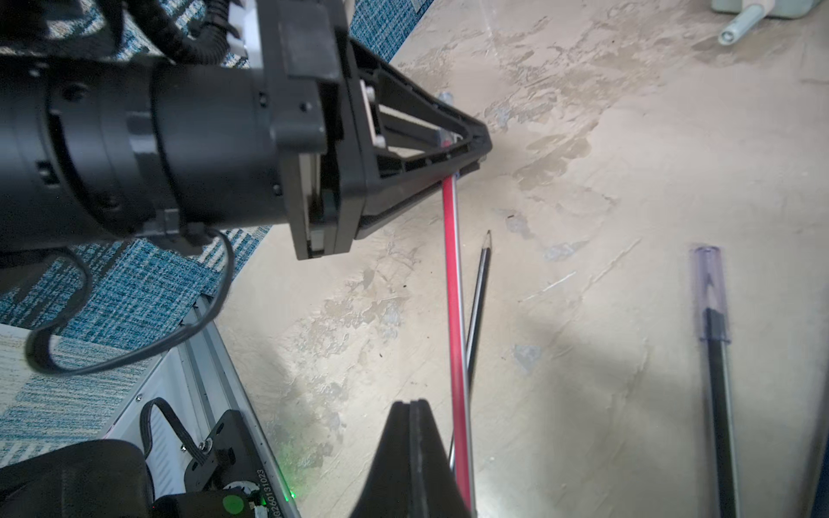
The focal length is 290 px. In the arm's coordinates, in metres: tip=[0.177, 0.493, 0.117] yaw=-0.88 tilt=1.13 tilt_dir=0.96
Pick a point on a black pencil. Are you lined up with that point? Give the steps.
Black pencil: at (480, 297)
Where the gripper would land, going straight down: (498, 444)
Offset right in the picture ≈ 0.002 m
Offset up in the picture ≈ 0.087 m
Picture right, in the arm's axes = (cos(yaw), sin(yaw)) = (cos(-0.88), sin(-0.88)) = (0.637, -0.771)
Picture up, in the arm's axes = (-sin(yaw), cos(yaw)) = (0.771, 0.637)
Move = offset right × picture right + offset up × picture up = 0.002 × (0.637, -0.771) + 0.087 × (0.771, 0.637) = (0.068, 0.054) m
Goal = tip + move = (0.177, 0.493) + (0.068, 0.054) = (0.245, 0.547) m
Length of the move = √(0.068² + 0.054²) = 0.087 m
Lined up (within 0.02 m)? 0.087 ≥ 0.02, so no
